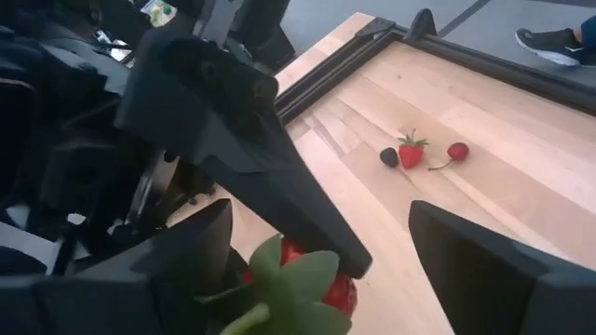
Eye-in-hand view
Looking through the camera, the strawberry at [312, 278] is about 7.3 centimetres away.
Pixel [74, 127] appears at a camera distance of 9.7 centimetres.
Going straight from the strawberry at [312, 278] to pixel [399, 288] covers 29.8 centimetres.
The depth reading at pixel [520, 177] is 33.6 centimetres.
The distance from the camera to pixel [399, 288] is 33.0 centimetres.
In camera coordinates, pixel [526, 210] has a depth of 31.4 centimetres.
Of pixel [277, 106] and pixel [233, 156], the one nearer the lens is pixel [233, 156].
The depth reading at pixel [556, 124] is 35.0 centimetres.
